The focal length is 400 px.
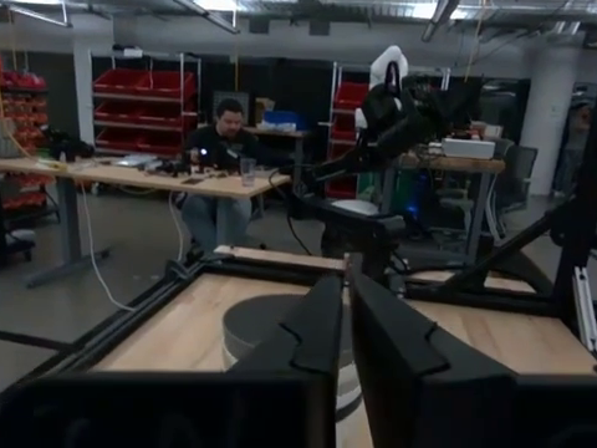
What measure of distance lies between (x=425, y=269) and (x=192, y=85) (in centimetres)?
450.0

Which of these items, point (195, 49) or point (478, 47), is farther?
point (195, 49)

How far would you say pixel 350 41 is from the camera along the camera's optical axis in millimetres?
4967

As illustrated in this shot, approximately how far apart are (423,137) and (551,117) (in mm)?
4886

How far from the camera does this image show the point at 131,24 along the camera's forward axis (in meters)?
5.201

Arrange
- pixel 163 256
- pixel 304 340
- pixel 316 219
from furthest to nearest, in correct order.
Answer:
pixel 163 256 → pixel 316 219 → pixel 304 340

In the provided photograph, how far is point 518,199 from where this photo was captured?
350.9 centimetres

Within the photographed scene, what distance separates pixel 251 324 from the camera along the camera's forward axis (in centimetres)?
45.2

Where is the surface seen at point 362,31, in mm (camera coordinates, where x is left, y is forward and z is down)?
(-793, 4944, -2371)

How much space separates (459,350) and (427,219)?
9.673 feet

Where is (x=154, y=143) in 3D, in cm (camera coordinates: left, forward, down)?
(167.1, 476.8, -93.5)

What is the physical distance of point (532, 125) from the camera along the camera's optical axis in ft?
15.304

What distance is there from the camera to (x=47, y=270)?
2.921m

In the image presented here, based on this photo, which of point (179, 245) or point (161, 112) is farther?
point (161, 112)

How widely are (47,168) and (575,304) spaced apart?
2.826m

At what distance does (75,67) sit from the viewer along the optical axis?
5.114 m

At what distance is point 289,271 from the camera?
2.898ft

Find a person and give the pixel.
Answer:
[219, 137]
